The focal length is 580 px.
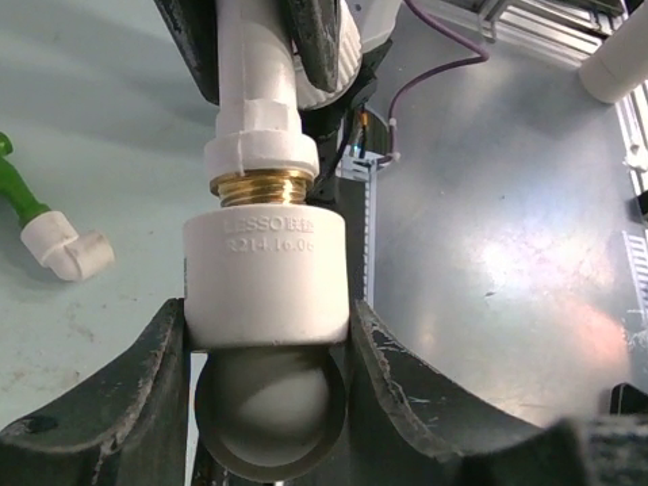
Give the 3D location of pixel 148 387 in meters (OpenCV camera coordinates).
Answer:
(-0.027, 0.022, 0.087)

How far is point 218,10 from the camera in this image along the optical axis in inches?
5.43

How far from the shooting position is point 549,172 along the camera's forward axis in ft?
2.445

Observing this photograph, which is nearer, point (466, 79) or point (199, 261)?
point (199, 261)

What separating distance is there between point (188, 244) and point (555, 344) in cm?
57.3

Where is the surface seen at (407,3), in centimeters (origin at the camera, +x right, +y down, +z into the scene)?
(11.2, -32.5, 79.4)

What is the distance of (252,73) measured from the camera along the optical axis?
0.132m

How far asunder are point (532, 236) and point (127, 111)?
46.3cm

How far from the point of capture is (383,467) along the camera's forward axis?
0.085 m

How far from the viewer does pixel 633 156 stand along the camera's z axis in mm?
826

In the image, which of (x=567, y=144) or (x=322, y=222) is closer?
(x=322, y=222)

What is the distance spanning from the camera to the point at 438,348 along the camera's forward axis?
22.20 inches

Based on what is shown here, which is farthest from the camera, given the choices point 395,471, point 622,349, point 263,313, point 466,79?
point 466,79

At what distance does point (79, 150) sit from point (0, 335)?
18.2 centimetres

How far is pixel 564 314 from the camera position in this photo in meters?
0.643

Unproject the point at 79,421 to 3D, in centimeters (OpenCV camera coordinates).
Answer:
(-3.1, 2.3, 7.2)

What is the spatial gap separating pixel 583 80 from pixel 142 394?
91.2cm

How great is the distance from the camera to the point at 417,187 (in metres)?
0.651

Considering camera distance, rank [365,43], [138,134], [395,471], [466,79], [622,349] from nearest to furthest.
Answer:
[395,471]
[365,43]
[138,134]
[622,349]
[466,79]

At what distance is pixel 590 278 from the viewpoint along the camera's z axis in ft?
2.246

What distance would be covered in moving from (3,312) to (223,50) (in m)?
0.387

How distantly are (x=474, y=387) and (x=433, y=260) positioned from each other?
5.24 inches
